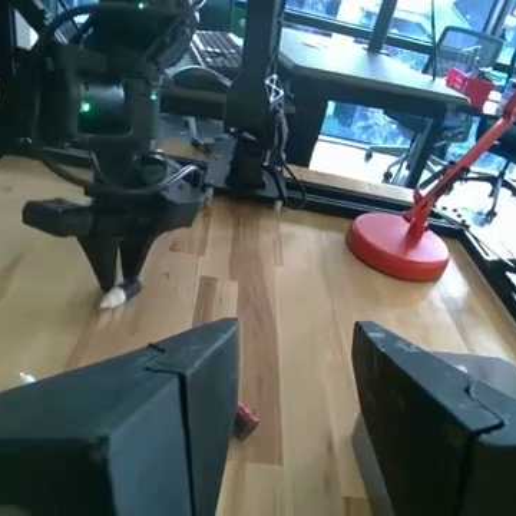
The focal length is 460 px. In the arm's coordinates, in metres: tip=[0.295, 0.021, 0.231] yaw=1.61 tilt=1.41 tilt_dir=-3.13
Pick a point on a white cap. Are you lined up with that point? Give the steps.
White cap: at (113, 298)
Spot straight below the gripper: below the image
Error right in the image ≈ -0.120 m
Error up in the image ≈ 0.295 m
Image right, in the arm's axes = (cos(yaw), sin(yaw)) = (cos(1.61), sin(1.61)) = (-0.039, 0.999)
Image up, in the arm's axes = (-sin(yaw), cos(yaw)) = (-0.999, -0.039)
Move = error right × image right + error up × image up = -0.120 × (-0.039, 0.999) + 0.295 × (-0.999, -0.039) = (-0.290, -0.131) m
Target = tip + move = (0.295, 0.021) + (-0.290, -0.131) = (0.005, -0.110) m
Length of the move = √((-0.290)² + (-0.131)²) = 0.318 m
Lined up (within 0.02 m)? 0.318 ≥ 0.02, so no
